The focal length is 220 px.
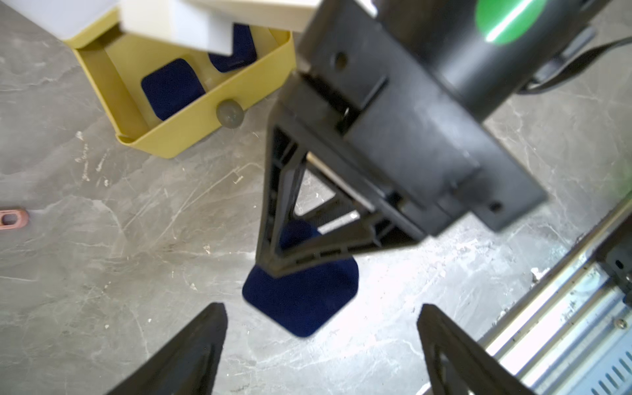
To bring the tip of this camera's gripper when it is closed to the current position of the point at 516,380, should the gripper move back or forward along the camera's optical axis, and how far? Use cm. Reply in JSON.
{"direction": "back", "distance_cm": 3.6}

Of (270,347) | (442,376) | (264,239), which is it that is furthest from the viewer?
(270,347)

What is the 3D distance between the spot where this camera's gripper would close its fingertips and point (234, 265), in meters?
0.199

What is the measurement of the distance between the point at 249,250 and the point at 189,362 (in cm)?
19.4

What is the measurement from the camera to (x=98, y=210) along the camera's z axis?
0.895 ft

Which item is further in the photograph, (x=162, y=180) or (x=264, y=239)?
(x=162, y=180)

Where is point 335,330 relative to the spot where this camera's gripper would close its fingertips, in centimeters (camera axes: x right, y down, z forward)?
(2.1, 10.2, 16.3)

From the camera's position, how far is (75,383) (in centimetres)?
25.5

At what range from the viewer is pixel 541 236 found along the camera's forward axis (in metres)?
0.268

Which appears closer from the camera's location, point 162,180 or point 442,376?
point 442,376

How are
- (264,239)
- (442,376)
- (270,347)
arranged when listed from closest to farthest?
(442,376) < (264,239) < (270,347)

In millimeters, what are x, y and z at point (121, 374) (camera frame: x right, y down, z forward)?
(-226, 198, 255)

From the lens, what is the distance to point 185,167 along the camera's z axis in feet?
0.910

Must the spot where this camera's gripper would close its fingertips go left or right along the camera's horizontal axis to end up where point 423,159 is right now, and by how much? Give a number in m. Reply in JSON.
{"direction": "right", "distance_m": 0.026}

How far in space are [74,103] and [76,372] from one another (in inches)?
12.08

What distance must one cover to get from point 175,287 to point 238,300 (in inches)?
3.03

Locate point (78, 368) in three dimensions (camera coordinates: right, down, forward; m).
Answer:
(-0.278, 0.192, 0.256)

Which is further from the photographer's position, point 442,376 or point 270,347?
point 270,347

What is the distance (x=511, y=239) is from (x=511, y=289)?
5.5cm

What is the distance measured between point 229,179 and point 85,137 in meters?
0.195

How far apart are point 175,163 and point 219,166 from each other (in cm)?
5.6

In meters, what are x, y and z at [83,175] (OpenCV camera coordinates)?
(-0.295, -0.019, 0.277)

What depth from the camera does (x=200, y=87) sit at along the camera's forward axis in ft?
0.859

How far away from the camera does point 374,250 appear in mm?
83

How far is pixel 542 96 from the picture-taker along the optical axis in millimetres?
285

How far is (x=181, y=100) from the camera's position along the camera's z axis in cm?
25.7

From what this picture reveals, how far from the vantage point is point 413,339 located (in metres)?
0.257
